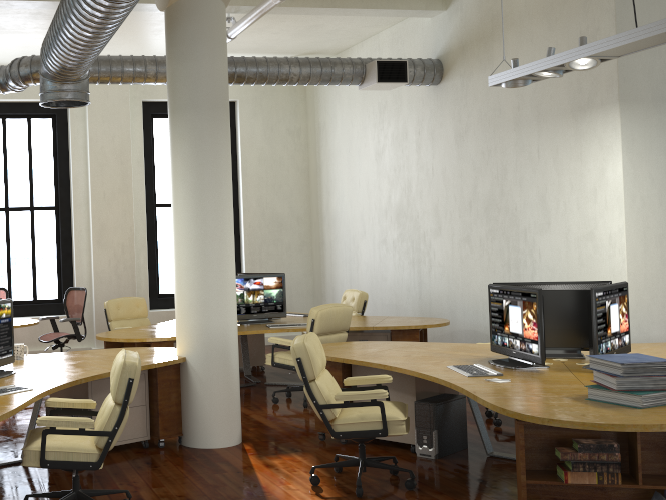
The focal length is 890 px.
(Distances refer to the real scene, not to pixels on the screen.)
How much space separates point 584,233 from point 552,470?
4.14m

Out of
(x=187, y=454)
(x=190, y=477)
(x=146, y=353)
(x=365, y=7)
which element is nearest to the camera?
(x=190, y=477)

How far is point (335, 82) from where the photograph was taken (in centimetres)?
1050

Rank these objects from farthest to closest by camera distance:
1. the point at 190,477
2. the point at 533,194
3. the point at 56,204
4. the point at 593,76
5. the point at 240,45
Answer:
the point at 56,204, the point at 240,45, the point at 533,194, the point at 593,76, the point at 190,477

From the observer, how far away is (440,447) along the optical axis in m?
6.98

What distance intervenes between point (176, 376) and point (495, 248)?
4302 mm

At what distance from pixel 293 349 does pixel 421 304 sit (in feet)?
19.2

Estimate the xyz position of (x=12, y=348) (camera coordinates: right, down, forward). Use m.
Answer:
(-2.47, 0.77, 6.59)

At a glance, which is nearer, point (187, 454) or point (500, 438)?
point (187, 454)

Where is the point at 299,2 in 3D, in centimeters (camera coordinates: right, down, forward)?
(-38, -279, 1011)

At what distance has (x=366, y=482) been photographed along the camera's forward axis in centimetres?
626

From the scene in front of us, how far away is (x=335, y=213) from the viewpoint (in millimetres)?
13903

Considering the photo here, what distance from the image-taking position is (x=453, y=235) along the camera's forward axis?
10930mm

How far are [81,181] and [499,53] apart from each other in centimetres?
650

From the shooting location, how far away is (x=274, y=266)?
1449 centimetres

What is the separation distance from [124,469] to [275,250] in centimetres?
819

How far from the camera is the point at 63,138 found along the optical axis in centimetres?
1327

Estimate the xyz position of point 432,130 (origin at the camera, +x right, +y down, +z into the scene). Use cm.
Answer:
(116, -145, 1125)

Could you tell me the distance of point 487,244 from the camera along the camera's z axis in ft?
33.9

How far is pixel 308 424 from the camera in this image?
26.8 ft

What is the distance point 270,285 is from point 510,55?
3.53 meters

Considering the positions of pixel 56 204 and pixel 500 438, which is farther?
pixel 56 204

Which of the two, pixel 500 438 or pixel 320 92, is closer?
pixel 500 438
